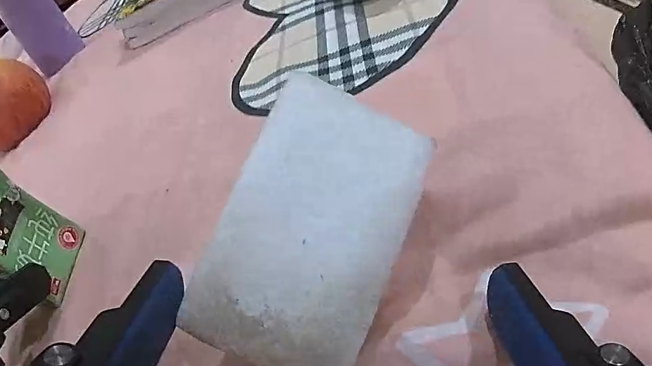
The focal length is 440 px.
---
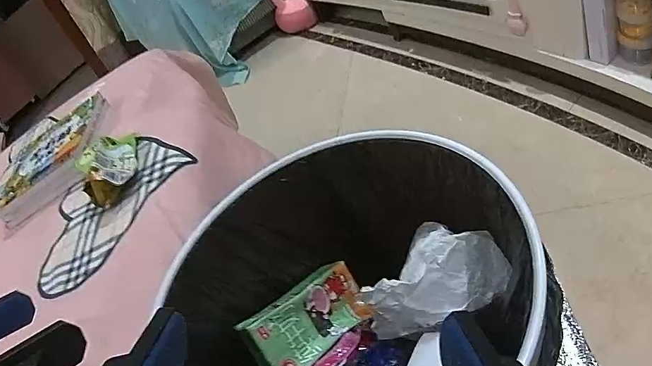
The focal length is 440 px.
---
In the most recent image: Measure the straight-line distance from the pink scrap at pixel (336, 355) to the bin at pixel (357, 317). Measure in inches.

Somewhere around 1.2 inches.

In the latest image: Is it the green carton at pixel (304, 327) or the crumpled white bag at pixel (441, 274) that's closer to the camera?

The nearer one is the crumpled white bag.

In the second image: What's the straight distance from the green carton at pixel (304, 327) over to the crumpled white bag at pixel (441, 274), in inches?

3.8 inches or so.

